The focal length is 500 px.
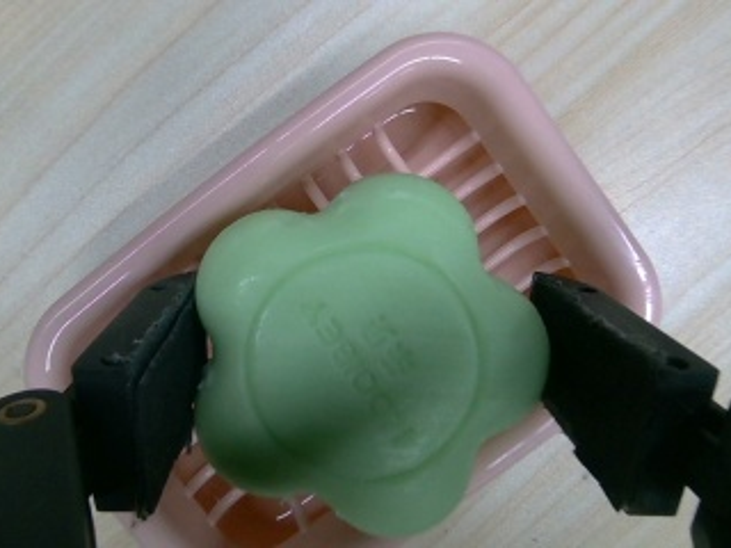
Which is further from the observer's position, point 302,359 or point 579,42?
point 579,42

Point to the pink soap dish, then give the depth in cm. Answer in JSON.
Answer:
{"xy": [547, 181], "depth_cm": 10.8}

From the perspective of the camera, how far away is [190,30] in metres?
0.125

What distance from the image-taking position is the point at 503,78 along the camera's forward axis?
10.3 centimetres

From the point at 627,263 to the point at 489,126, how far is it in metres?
0.040

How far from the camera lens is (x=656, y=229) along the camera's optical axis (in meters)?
0.140

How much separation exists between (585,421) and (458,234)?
0.038 m

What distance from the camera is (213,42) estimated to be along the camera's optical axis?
125 mm

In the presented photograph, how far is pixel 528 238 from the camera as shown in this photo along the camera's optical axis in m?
0.119

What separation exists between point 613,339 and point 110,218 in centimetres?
11.8

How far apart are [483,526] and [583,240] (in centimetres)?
8.5

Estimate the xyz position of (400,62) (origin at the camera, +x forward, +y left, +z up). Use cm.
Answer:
(10.1, -0.7, 4.3)

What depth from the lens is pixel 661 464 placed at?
72mm

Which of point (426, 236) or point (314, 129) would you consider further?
point (314, 129)

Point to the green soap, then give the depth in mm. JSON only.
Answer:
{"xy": [366, 364], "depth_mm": 70}

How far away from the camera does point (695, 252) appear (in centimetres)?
14.2

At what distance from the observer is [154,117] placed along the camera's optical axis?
12.5 cm

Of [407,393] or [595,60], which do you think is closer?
[407,393]

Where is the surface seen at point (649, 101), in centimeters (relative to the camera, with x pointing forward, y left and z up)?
(13.7, -7.5, 4.6)
